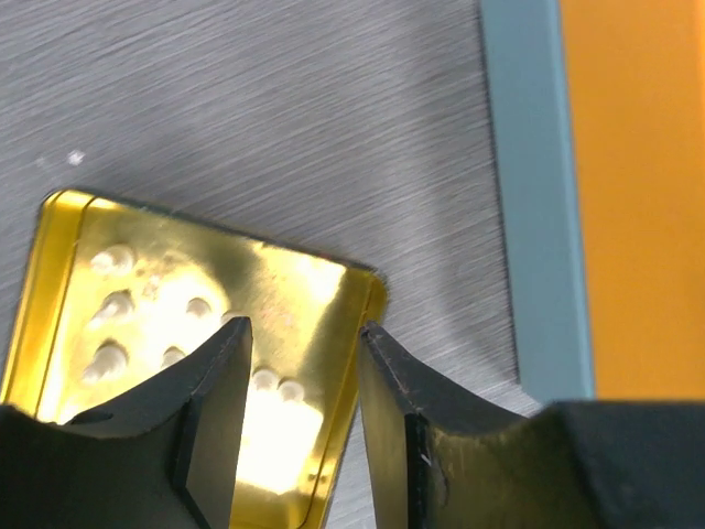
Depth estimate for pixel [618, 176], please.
7 in
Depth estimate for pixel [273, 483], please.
11 in
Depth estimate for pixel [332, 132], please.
11 in
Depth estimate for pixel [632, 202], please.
7 in
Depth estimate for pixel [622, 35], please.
7 in
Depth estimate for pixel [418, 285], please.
11 in
